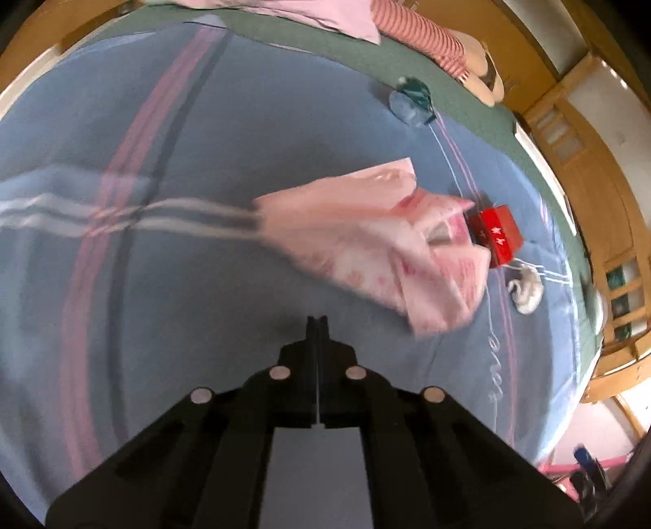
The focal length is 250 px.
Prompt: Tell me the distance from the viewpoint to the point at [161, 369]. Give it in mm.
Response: roughly 96 mm

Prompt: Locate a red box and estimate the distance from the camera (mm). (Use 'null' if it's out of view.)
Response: [496, 236], 189 mm

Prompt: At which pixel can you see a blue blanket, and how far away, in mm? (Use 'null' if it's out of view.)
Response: [183, 285], 114 mm

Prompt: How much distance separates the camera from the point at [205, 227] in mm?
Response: roughly 129 mm

